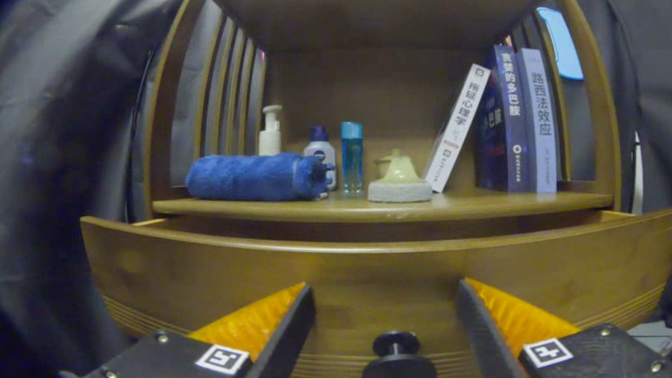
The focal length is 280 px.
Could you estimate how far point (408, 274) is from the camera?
0.15 metres

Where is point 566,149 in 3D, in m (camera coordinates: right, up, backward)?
(0.324, 0.064, -0.304)

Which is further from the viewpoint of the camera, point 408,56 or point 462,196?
point 408,56

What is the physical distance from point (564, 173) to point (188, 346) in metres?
0.45

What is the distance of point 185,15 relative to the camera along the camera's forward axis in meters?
0.28

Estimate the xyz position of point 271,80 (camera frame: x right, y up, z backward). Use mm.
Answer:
(-162, 291, -623)

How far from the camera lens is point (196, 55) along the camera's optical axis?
654mm

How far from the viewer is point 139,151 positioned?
24.25 inches

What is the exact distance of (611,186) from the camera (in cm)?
21.1

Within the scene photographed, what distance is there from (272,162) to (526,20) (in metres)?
0.51

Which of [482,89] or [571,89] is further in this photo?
[571,89]

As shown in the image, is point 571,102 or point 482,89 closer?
point 482,89

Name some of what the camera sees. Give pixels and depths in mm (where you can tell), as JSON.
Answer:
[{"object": "leaning white book", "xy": [458, 126], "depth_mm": 407}, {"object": "slim clear blue bottle", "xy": [351, 155]}, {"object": "round grey stone coaster", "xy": [399, 192], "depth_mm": 307}, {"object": "white pump bottle", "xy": [270, 130], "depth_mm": 537}, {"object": "round black knob", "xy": [396, 365]}, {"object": "rolled blue towel", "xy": [255, 176], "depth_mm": 327}]

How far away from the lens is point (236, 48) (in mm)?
456

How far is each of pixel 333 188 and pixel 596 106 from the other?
47.1cm

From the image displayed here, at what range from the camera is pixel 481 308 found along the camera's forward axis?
10.5 cm

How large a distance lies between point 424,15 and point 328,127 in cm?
33.7

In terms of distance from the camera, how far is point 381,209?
25.1 centimetres
